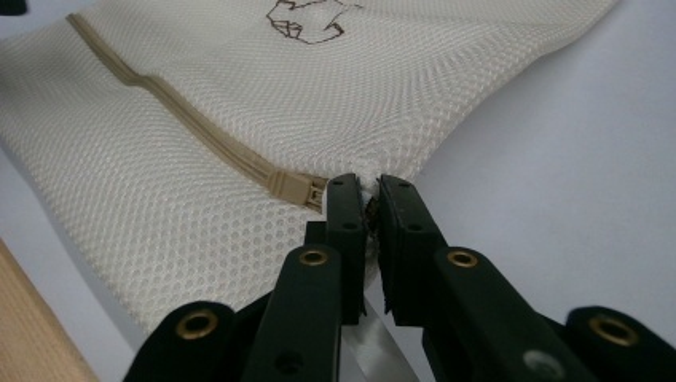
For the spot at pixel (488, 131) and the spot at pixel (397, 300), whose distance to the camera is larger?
the spot at pixel (488, 131)
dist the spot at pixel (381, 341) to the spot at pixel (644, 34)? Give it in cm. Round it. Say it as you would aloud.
twenty-eight centimetres
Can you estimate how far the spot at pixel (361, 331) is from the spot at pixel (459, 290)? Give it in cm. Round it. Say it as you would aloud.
three centimetres
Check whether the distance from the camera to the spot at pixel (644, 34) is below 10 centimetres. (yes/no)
no
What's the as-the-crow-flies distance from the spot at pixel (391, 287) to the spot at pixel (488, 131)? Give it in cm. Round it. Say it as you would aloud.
thirteen centimetres
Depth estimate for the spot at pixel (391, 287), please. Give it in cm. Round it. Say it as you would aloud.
eight centimetres
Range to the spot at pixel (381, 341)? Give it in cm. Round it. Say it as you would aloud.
eight centimetres
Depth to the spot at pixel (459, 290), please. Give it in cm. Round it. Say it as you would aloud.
six centimetres
